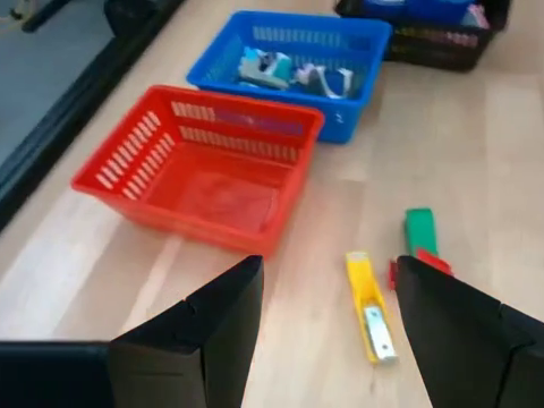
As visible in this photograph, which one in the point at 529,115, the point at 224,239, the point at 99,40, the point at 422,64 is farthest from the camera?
the point at 99,40

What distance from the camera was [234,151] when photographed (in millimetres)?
331

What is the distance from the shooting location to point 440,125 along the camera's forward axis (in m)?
0.318

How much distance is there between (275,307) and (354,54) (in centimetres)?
24.7

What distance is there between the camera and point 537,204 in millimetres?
259

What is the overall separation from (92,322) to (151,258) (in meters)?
0.057

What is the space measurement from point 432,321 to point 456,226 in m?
0.205

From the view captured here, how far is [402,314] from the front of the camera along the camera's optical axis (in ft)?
0.318

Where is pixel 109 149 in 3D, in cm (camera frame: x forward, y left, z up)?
(28.3, 12.2, 4.1)

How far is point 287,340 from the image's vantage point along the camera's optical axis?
0.760 feet

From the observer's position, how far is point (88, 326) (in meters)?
0.258

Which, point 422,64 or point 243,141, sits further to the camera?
point 422,64

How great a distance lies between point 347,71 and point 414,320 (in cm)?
28.7

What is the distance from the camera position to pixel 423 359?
0.278ft

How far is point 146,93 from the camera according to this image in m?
0.311

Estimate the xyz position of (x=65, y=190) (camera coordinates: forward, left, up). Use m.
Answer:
(0.337, 0.184, 0.012)

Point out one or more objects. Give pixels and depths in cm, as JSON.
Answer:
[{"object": "yellow stapler", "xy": [367, 307], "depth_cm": 23.3}]

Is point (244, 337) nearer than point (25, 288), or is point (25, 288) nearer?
point (244, 337)
